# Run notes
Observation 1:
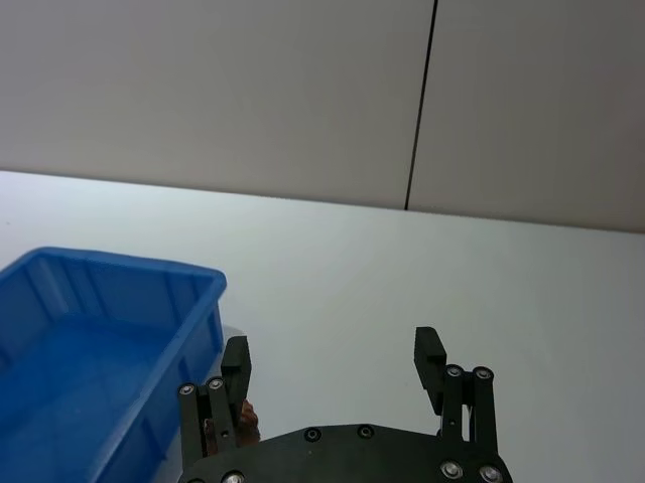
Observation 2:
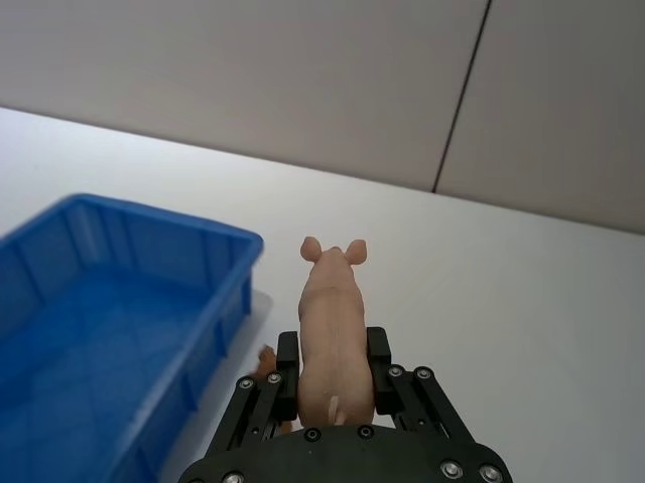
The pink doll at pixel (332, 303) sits 0.167 m from the camera.
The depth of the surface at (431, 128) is 0.503 m.
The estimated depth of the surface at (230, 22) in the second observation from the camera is 0.480 m.
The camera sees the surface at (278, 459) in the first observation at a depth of 0.105 m.
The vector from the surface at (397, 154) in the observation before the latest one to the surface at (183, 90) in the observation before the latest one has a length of 0.290 m.
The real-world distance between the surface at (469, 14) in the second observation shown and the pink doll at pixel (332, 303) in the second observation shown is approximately 0.403 m.
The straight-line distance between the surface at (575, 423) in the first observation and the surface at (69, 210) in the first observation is 0.601 m.
